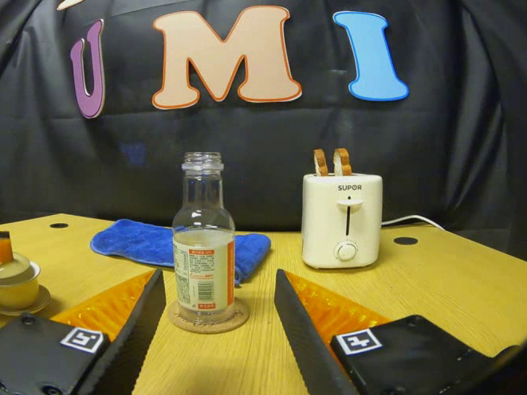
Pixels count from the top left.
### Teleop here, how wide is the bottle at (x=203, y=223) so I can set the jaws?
approximately 5.7 centimeters

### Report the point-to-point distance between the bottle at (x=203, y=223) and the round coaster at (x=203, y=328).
approximately 13.4 centimeters

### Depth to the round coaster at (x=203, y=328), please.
approximately 21.4 centimeters

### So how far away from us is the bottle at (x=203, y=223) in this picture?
approximately 22.5 centimeters

